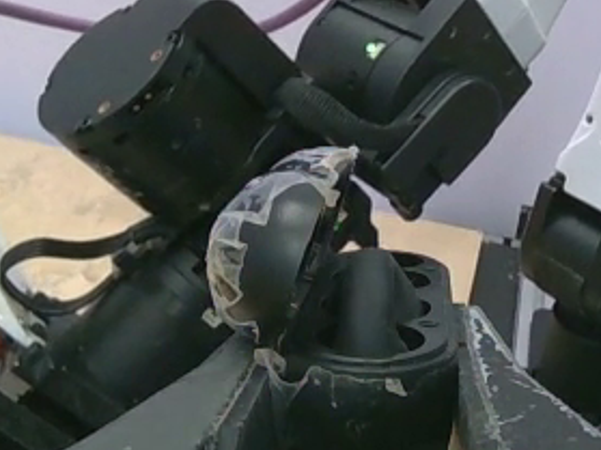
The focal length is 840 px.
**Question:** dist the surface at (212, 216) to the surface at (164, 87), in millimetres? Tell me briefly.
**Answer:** 51 mm or so.

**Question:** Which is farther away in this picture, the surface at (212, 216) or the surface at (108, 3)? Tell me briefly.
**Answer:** The surface at (108, 3), by depth.

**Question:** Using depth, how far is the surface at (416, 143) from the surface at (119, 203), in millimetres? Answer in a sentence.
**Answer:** I get 494 mm.

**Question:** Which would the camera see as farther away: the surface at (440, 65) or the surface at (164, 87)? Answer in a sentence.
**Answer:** The surface at (440, 65) is further away.

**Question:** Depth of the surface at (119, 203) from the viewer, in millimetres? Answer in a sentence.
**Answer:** That's 745 mm.

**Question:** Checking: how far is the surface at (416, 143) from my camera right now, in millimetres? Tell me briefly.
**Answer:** Roughly 291 mm from the viewpoint.

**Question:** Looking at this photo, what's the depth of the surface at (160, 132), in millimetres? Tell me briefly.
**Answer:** 256 mm from the camera.

